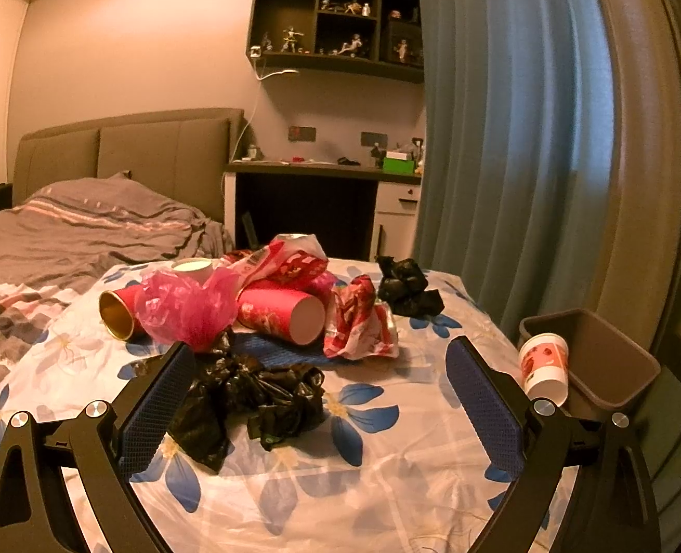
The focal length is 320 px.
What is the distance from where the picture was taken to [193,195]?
60.68 inches

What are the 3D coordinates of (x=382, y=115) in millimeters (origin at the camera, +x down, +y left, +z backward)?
(-1025, -284, -1838)

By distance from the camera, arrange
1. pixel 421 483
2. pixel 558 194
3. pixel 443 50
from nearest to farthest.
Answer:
pixel 421 483
pixel 558 194
pixel 443 50

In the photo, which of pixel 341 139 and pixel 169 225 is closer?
pixel 169 225

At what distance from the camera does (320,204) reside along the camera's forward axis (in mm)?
1692

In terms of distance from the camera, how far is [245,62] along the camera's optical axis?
1.56 meters

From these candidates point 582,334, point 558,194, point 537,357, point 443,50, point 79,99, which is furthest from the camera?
point 79,99

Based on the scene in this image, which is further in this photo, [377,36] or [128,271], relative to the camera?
[377,36]

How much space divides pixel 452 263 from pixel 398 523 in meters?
1.09

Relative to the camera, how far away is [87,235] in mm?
1044

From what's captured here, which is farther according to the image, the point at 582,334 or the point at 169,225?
the point at 169,225

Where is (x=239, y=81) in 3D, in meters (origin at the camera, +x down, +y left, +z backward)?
(-1.189, 0.606, -1.601)

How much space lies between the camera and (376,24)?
1.36 meters

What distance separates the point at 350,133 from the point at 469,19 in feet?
3.65

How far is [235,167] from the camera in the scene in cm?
131.1

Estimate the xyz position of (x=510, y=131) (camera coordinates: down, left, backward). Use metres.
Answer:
(-0.421, -0.517, -0.779)

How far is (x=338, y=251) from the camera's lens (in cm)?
179.5

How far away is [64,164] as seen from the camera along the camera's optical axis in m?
1.37

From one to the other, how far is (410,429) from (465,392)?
7.68 inches

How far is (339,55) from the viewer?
141.7 centimetres

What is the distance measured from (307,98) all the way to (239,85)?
43.6cm

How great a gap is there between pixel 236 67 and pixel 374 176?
113.1 cm

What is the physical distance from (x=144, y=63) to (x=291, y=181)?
133.6 cm
